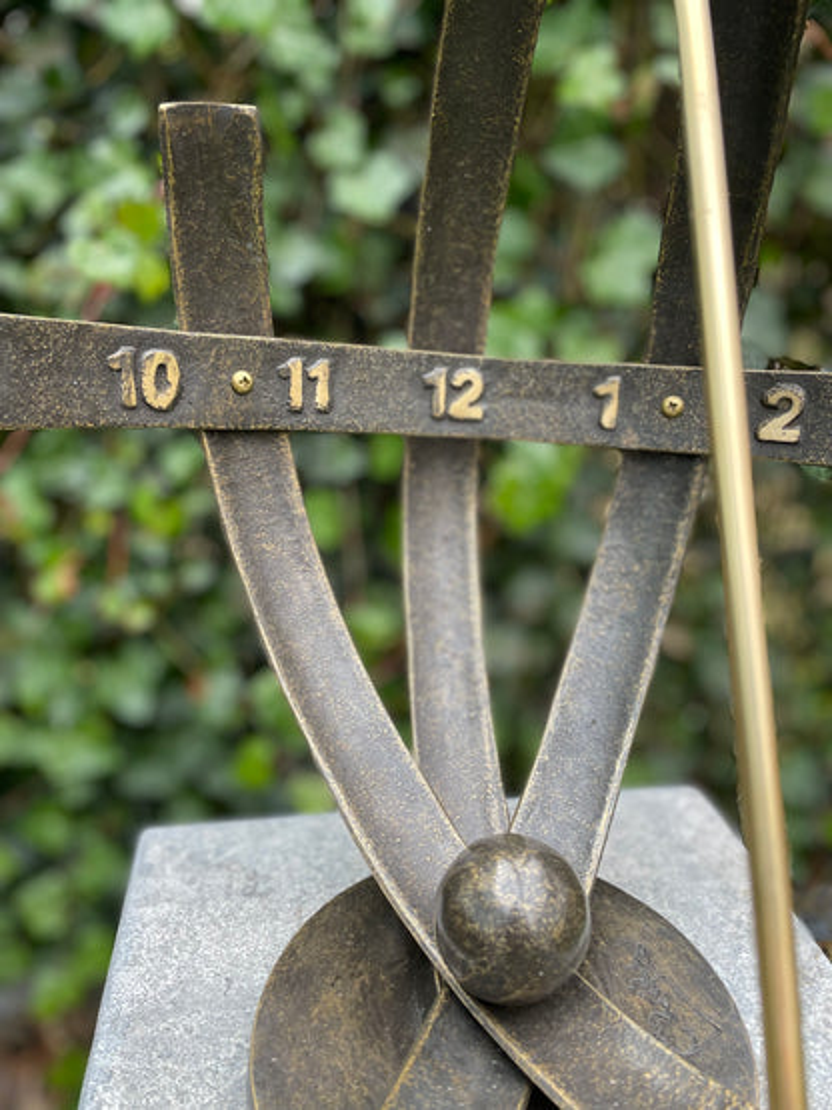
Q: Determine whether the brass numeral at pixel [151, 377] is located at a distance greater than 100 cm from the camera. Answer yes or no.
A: No.
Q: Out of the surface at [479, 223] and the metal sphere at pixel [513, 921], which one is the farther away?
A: surface at [479, 223]
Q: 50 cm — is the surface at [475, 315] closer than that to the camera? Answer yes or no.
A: No.
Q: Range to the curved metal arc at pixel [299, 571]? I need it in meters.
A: 0.584
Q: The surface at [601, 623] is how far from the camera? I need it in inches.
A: 23.6
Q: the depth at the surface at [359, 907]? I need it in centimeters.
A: 57.3
